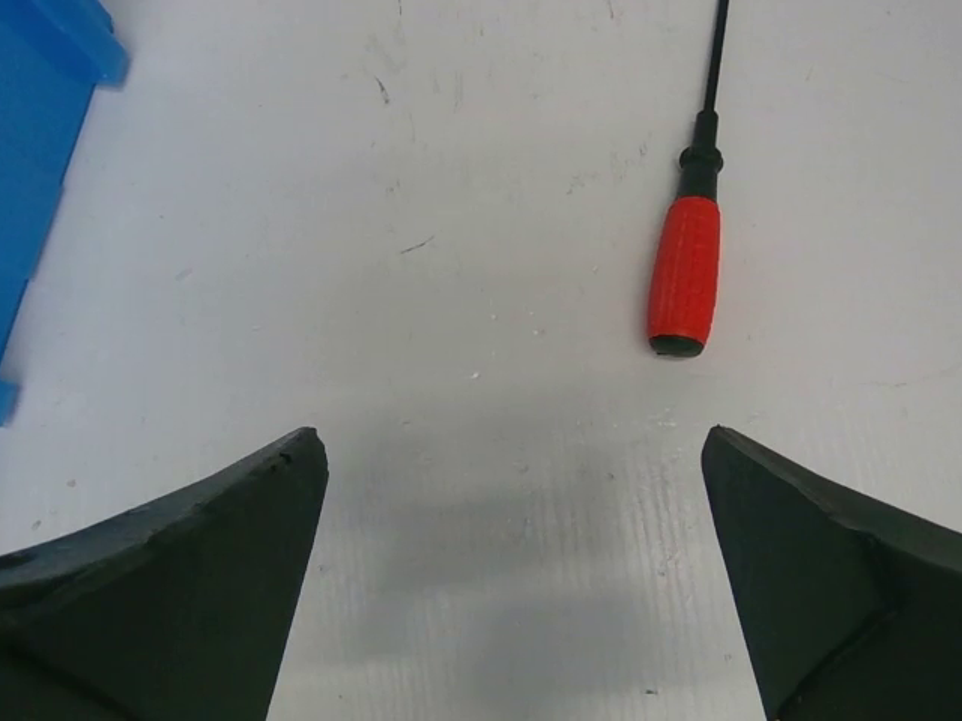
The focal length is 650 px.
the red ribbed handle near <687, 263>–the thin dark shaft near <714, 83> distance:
8.8 centimeters
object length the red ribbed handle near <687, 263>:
5.7 centimeters
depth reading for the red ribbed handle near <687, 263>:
22.1 centimeters
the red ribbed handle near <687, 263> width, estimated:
2.1 centimeters
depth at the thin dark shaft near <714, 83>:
25.7 centimeters
